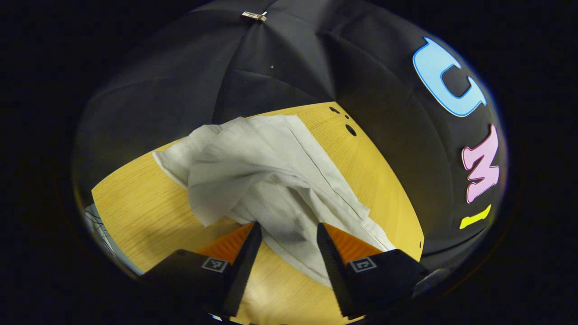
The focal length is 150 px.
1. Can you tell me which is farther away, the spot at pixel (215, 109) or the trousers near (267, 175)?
The spot at pixel (215, 109), I'd say.
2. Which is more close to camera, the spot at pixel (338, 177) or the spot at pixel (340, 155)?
The spot at pixel (338, 177) is closer.
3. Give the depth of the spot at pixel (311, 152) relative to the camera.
The depth is 23.4 cm.
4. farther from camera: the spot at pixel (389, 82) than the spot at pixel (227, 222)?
yes
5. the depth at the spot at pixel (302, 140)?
Somewhere near 23.8 cm.
